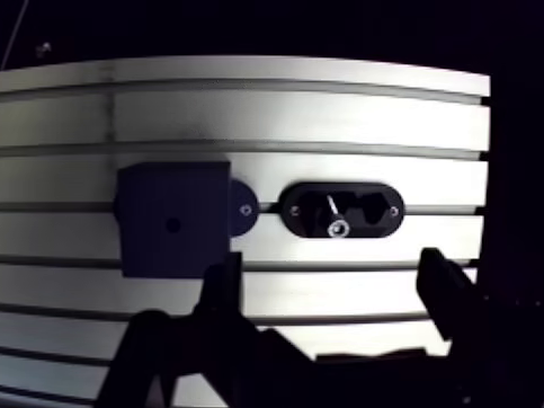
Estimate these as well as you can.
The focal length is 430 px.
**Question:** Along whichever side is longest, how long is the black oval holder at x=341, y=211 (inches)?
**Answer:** 4.4 inches or so.

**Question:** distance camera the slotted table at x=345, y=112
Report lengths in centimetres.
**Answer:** It's roughly 33.9 centimetres from the lens.

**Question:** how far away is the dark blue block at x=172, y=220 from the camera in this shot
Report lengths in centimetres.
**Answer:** Around 28.2 centimetres.

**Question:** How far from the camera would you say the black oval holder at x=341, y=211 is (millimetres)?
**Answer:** About 316 millimetres from the camera.

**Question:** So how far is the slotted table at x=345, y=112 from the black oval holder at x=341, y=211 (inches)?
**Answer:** They're about 3.3 inches apart.

